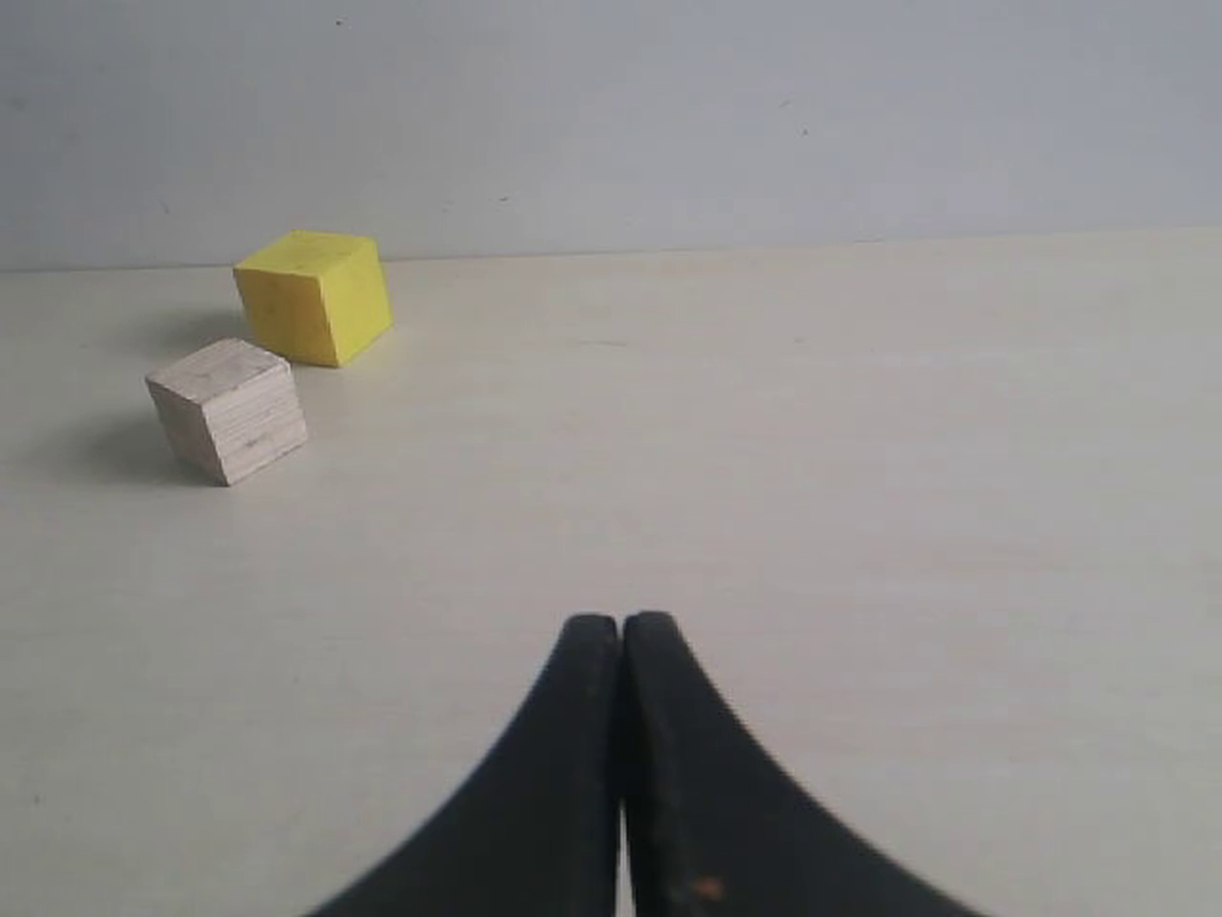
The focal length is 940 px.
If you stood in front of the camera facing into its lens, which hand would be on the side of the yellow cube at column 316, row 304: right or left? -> right
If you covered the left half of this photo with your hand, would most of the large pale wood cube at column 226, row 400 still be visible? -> no
